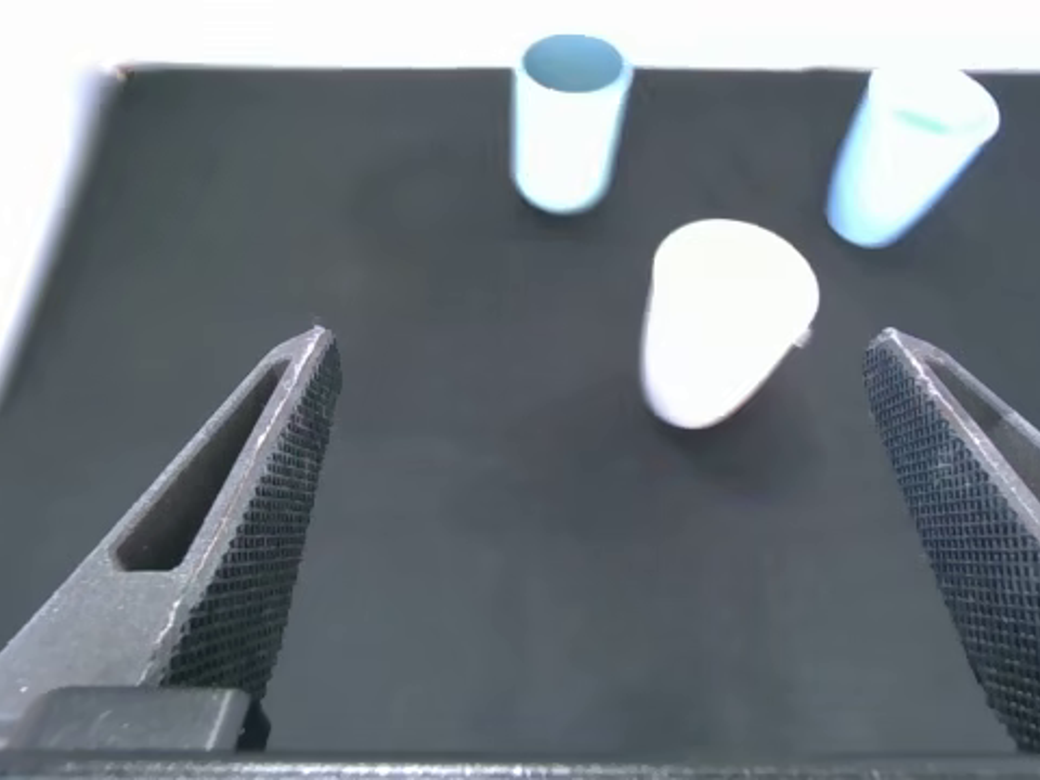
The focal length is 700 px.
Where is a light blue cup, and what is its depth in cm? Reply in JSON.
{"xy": [924, 126], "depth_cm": 44.4}
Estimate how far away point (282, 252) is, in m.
0.473
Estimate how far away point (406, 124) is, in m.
0.552
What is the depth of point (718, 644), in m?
0.340
